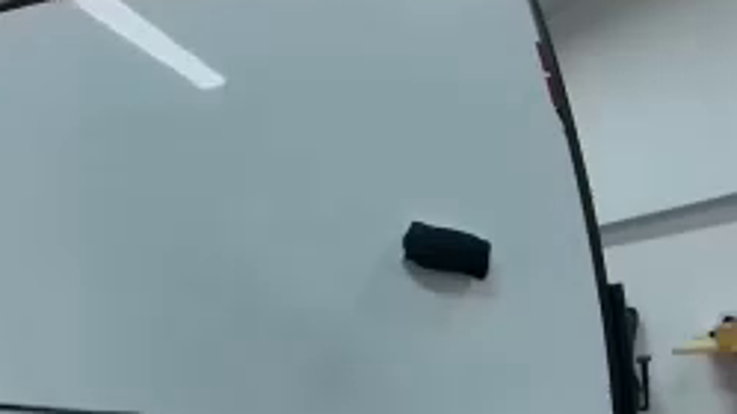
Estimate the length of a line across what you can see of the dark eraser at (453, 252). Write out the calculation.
Physical size ~ 12.0 cm
Edge pixels: (402, 242), (489, 259)
Apparent size = sqrt((489 - 402)**2 + (259 - 242)**2) = 89 px
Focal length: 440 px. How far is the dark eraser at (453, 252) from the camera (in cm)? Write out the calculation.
Depth = focal length * physical size / apparent size = 440 * 12.0 / 89 = 59.3 cm
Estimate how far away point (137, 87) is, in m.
0.615
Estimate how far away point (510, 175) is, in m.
0.633
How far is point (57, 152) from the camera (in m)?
0.593
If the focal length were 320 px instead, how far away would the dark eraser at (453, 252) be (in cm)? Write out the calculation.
Depth = focal length * physical size / apparent size = 320 * 12.0 / 89 = 43.1 cm
